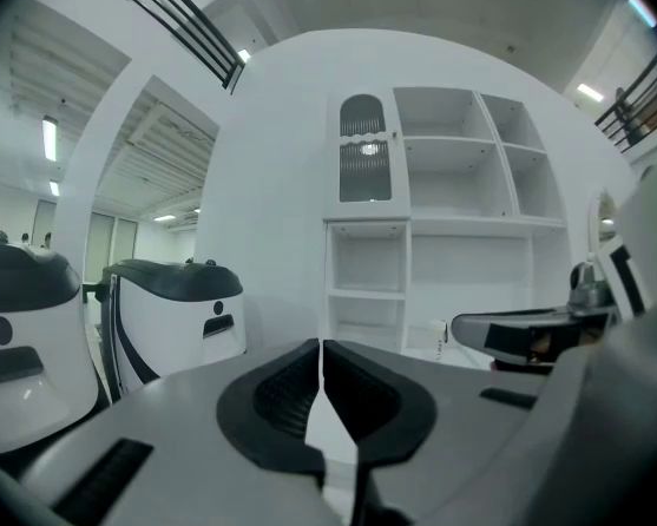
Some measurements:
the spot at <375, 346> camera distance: 30.7 in
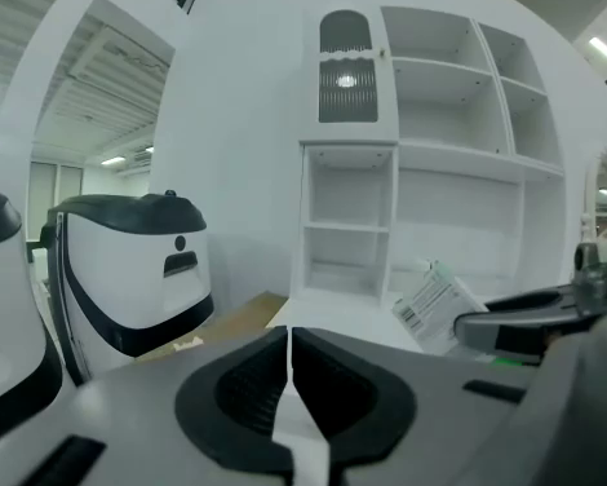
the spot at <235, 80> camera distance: 34.0 in
